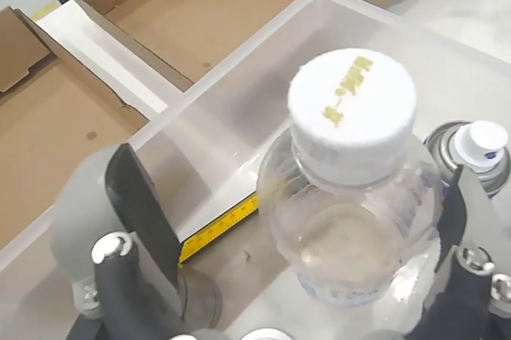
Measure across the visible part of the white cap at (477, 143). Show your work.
Real size ≈ 2.3 cm
Edges: (455, 132), (503, 156)
Size in pixels = √((503 - 455)² + (156 - 132)²) = 54 px
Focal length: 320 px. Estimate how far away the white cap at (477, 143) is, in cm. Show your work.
Depth = focal length × real size / size in pixels = 320 × 2.3 / 54 = 13.6 cm
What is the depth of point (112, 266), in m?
0.080
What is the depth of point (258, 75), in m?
0.228
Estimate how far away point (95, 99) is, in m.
0.336
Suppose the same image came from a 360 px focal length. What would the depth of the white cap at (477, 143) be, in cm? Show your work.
Depth = focal length × real size / size in pixels = 360 × 2.3 / 54 = 15.3 cm
